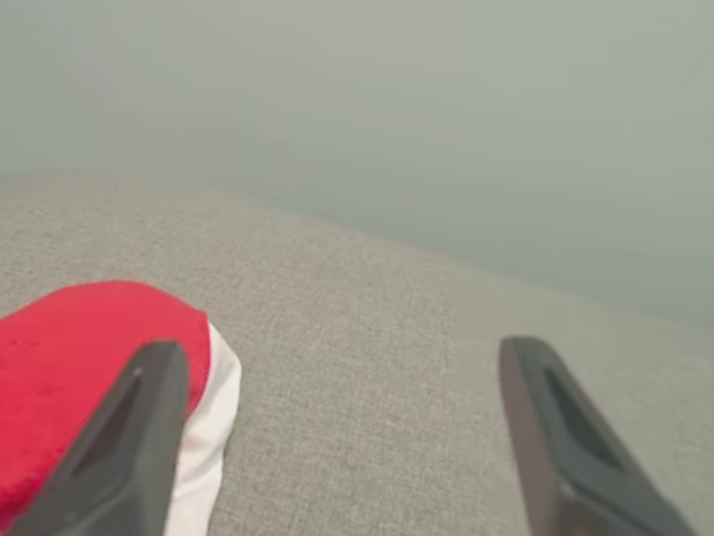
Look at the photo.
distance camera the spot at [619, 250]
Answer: It's about 79.0 centimeters away.
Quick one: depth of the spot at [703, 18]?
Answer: It's roughly 68.8 centimeters from the lens.
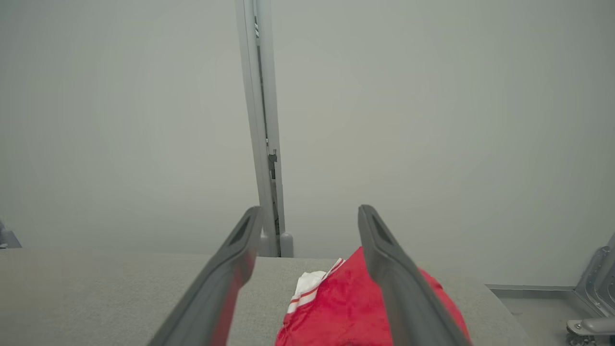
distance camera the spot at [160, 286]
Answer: It's about 35.9 centimeters away.
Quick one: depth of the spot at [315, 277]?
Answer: It's roughly 37.7 centimeters from the lens.
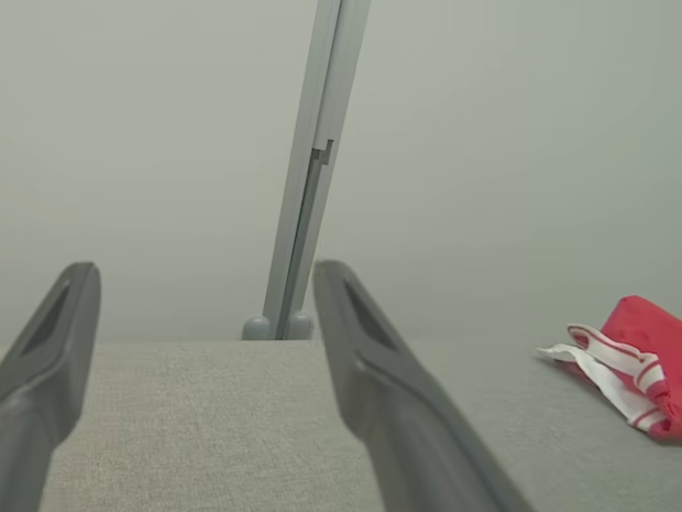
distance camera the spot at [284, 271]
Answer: It's about 79.6 centimeters away.
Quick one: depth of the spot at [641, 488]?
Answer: It's roughly 40.5 centimeters from the lens.
